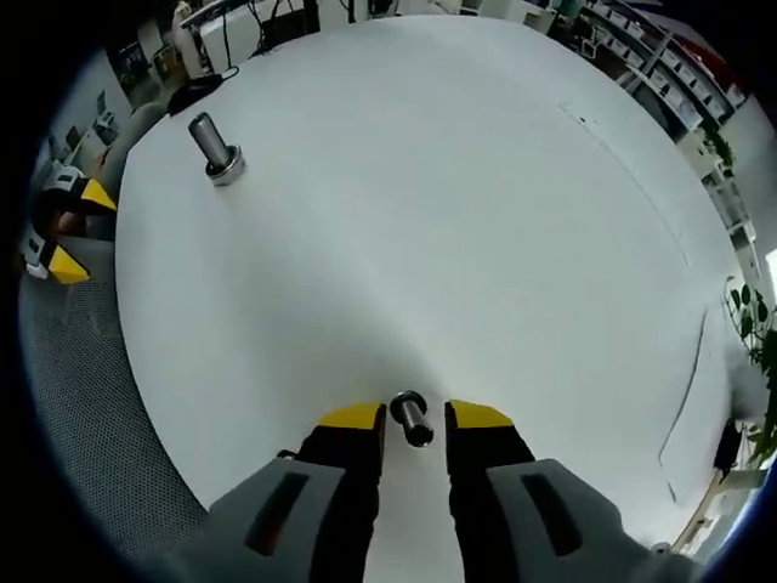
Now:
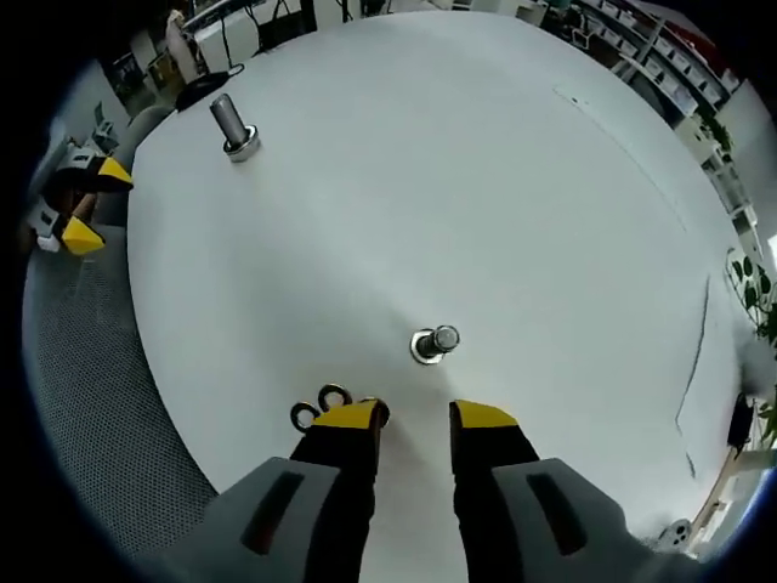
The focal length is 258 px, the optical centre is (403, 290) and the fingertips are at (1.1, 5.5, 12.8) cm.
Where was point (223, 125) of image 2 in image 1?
[204, 147]
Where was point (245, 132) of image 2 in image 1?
[229, 154]
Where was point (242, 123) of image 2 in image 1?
[225, 144]
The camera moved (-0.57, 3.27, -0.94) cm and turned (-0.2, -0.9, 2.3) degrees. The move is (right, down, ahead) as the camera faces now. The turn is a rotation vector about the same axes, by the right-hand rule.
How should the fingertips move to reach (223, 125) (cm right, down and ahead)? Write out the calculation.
Same point in image 1: (204, 147)
Lens distortion: too large to triangulate
Depth by eye ≈ 14.0 cm
Right of the camera ≈ -14.9 cm
Down from the camera ≈ -13.7 cm
From the fingertips = (right, down, depth) − fingertips = (-14.9, -13.7, 14.0) − (1.1, 5.5, 12.8) = (-16.0, -19.2, 1.2) cm
If I closed now, would that point be between the fingertips? no
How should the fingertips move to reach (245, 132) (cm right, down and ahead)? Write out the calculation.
Same point in image 1: (229, 154)
Lens distortion: too large to triangulate
Depth by eye ≈ 16.3 cm
Right of the camera ≈ -13.9 cm
Down from the camera ≈ -13.9 cm
From the fingertips = (right, down, depth) − fingertips = (-13.9, -13.9, 16.3) − (1.1, 5.5, 12.8) = (-15.0, -19.4, 3.5) cm
If I closed now, would that point be between the fingertips? no
